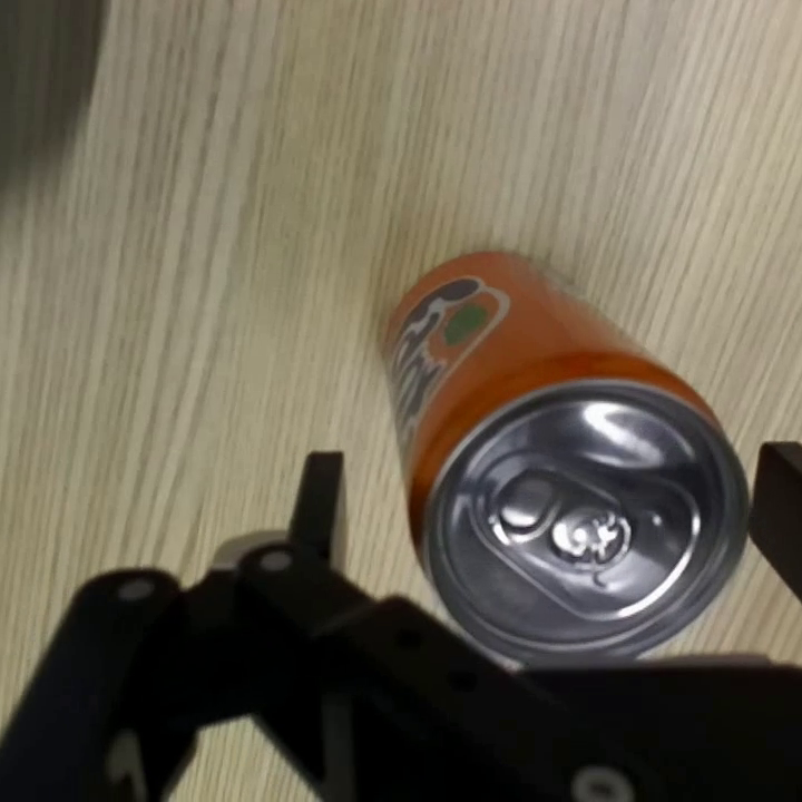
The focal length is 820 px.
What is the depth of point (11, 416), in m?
0.230
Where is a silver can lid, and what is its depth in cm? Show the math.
Position in the image: (587, 505)
Edges: (447, 606), (725, 439)
Size in the image = √((725 − 447)² + (606 − 439)²) = 324 px
Real size ≈ 5.6 cm
Depth = focal length × real size / size in the image = 820 × 5.6 / 324 = 14.2 cm
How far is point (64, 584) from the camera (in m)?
0.249
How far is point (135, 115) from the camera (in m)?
0.205
